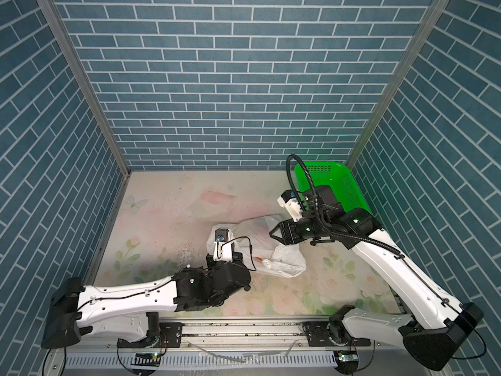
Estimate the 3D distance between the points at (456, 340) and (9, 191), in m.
0.982
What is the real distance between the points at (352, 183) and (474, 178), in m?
0.469
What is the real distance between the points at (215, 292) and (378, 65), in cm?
98.3
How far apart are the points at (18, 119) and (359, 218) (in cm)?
88.6
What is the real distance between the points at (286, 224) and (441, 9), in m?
0.835
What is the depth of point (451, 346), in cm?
36.7
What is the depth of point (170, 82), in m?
0.914
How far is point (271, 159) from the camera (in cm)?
122.5
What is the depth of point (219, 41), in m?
0.796
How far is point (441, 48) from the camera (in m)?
0.729
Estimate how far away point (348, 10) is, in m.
0.739
